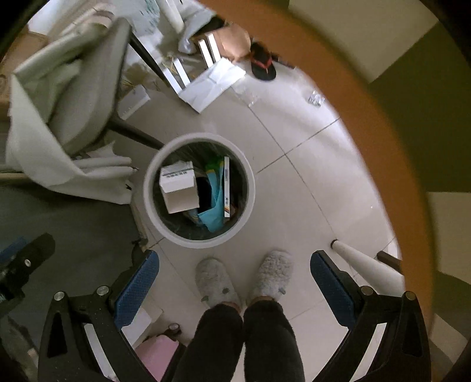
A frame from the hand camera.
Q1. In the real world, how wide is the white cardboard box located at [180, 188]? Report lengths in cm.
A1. About 7.5 centimetres.

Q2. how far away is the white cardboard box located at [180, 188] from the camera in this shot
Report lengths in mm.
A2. About 351 millimetres.

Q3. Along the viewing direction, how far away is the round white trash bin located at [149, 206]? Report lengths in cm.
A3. About 37.0 centimetres.

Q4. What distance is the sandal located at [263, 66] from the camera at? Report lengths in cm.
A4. About 55.8 centimetres.

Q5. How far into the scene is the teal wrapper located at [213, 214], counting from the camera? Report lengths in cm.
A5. About 37.4 centimetres.

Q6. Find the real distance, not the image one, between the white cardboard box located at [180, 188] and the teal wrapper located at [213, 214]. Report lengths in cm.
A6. About 8.8 centimetres.

